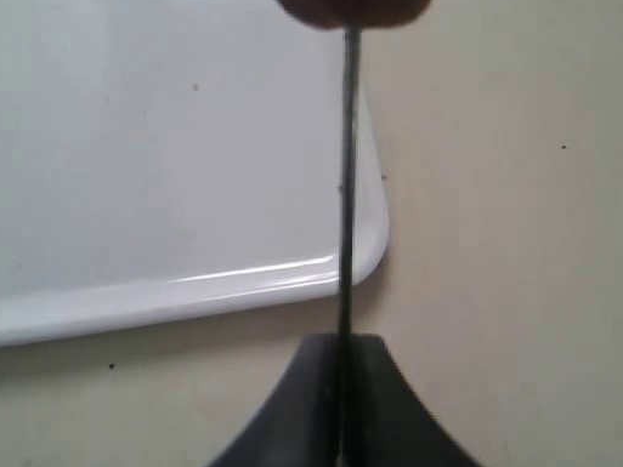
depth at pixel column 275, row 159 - 266 mm.
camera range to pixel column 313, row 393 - 91 mm.
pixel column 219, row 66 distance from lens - 278 mm.
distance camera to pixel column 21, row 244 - 249 mm.
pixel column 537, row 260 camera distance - 260 mm.
